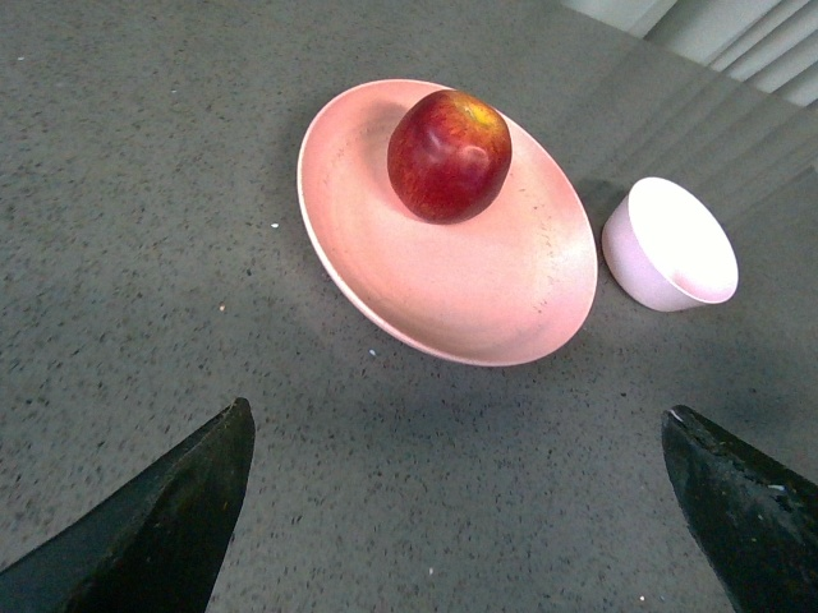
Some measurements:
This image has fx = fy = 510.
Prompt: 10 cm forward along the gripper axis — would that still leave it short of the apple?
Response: Yes.

